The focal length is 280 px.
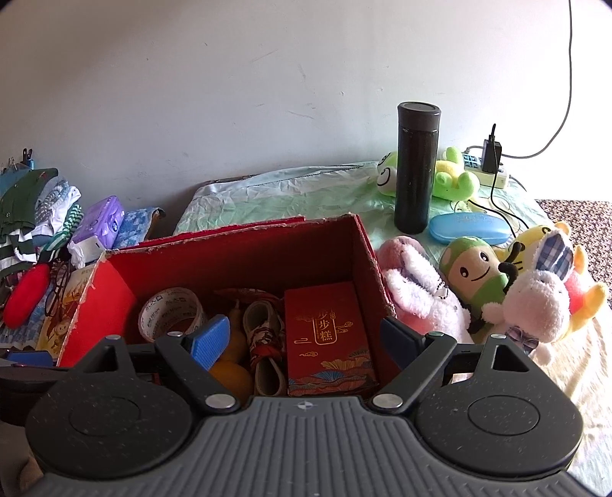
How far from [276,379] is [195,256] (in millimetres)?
151

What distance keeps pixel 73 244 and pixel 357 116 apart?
0.661 metres

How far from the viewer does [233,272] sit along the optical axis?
30.9cm

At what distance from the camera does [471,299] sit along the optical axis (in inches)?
11.22

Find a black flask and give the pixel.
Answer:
(417, 168)

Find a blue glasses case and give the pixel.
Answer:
(469,227)

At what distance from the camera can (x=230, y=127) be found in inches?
22.73

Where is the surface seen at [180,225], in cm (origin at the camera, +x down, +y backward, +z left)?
(-4.2, -52.1, 24.7)

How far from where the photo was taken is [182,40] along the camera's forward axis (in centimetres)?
43.1

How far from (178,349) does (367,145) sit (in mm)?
624

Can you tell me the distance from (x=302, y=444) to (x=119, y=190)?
32.76 inches

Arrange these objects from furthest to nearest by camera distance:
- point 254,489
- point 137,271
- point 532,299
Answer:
point 137,271 > point 532,299 > point 254,489

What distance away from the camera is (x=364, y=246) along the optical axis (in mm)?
241

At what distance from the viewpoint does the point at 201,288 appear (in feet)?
1.054

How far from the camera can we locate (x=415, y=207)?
0.415 meters

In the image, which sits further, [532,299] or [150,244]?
[150,244]

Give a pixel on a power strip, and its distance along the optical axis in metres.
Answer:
(486, 178), 0.511 metres

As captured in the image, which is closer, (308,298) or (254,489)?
(254,489)

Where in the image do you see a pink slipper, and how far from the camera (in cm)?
(417, 282), 23.2 cm

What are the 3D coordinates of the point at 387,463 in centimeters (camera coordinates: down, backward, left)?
(3.8, -3.7, -1.4)

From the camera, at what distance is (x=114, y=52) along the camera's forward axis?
0.415 m
